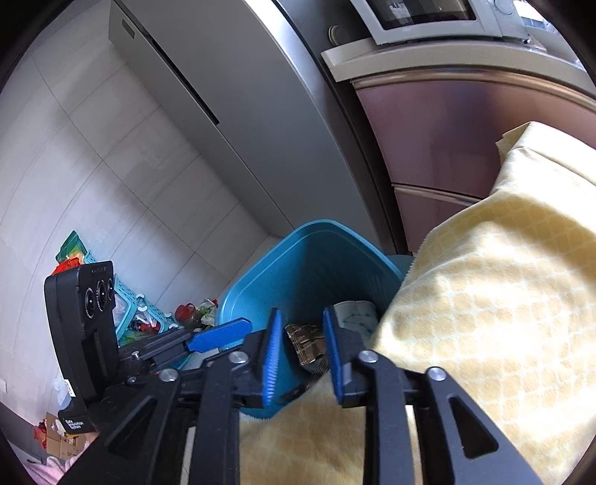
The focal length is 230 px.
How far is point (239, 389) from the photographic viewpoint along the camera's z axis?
0.228 ft

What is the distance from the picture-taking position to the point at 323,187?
694mm

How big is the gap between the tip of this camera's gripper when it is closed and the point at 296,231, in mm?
175

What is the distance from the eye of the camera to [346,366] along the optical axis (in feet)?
0.256

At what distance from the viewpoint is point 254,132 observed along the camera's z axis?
650 millimetres

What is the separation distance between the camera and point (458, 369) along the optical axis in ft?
0.257

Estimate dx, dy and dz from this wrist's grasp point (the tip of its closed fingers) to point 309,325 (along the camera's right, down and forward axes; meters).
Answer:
(0.014, 0.069, 0.222)

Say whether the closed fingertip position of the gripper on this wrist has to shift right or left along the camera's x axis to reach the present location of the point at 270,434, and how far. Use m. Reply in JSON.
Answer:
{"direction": "left", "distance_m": 0.018}

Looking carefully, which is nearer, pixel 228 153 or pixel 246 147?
pixel 246 147

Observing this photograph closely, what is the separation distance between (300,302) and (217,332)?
0.180 m

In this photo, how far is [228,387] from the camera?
6.5cm

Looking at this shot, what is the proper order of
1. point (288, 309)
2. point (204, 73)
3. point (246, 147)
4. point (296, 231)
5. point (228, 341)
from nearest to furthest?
point (228, 341)
point (296, 231)
point (288, 309)
point (204, 73)
point (246, 147)

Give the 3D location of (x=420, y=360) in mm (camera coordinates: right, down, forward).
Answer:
(58, 49, 91)

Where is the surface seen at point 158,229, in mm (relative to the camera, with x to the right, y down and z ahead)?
(-778, -163, 1085)

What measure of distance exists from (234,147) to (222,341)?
840 mm

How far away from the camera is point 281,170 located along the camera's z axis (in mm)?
759

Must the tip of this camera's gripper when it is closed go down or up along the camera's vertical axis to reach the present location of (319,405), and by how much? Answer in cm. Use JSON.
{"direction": "down", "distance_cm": 4.1}

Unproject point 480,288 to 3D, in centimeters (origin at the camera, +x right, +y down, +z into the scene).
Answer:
(9.7, 1.6, 9.4)

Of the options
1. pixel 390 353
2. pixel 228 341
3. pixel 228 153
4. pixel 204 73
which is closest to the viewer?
pixel 390 353

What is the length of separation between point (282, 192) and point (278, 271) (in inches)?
26.05

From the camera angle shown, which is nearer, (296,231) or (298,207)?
(296,231)

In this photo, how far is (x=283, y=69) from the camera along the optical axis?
375 millimetres

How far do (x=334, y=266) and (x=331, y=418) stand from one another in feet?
0.753

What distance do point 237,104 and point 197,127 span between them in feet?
1.308

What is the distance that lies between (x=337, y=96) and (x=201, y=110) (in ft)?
1.867

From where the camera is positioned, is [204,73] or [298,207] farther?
[298,207]

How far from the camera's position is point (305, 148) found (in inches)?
22.91
